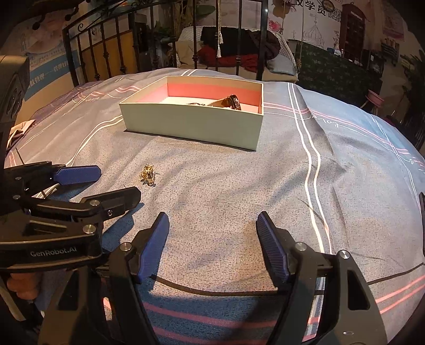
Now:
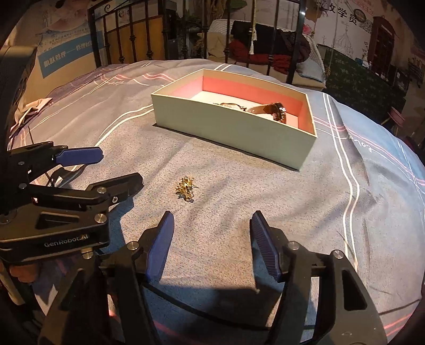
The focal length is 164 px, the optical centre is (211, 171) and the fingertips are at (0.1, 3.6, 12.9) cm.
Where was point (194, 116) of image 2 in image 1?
[155, 117]
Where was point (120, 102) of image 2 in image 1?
[96, 116]
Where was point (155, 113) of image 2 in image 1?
[124, 120]
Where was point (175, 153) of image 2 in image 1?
[141, 150]
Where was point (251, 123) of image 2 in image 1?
[205, 114]
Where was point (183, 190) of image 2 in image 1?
[145, 176]
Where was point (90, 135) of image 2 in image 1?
[71, 147]
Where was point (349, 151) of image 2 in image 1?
[312, 128]
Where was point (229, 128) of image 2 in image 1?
[185, 122]
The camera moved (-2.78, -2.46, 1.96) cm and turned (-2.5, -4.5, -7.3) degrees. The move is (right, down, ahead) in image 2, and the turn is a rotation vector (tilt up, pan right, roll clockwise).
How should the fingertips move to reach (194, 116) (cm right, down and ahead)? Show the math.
Same point in image 1: (155, 117)
Lens distortion: too large to triangulate
Depth ≈ 17.8 cm
Right of the camera ≈ -1.9 cm
Down from the camera ≈ -6.2 cm
From the fingertips = (right, down, depth) - fingertips = (-1.9, -6.2, 17.8) - (0.1, 3.6, 12.9) = (-2.0, -9.8, 4.9) cm
Between the fingers? no
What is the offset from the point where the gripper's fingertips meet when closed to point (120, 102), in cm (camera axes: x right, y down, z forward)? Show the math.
Same point in image 1: (96, 116)
Lens distortion: too large to triangulate
Depth ≈ 24.8 cm
Right of the camera ≈ -16.7 cm
Down from the camera ≈ -12.7 cm
From the fingertips = (right, down, depth) - fingertips = (-16.7, -12.7, 24.8) - (0.1, 3.6, 12.9) = (-16.8, -16.3, 11.9) cm
Between the fingers? no
